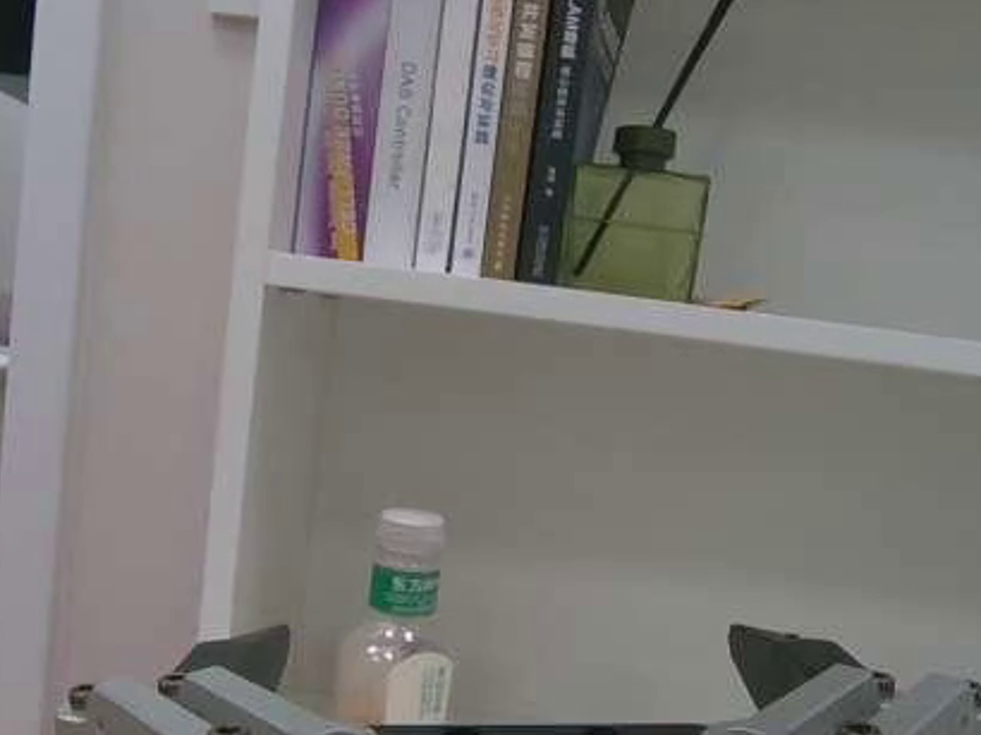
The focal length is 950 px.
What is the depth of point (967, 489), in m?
0.762
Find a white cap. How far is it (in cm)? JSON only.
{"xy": [407, 532], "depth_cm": 54.9}
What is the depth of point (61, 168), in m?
0.752
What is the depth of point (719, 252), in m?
0.747
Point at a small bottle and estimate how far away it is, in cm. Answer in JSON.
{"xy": [393, 671], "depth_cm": 54.3}
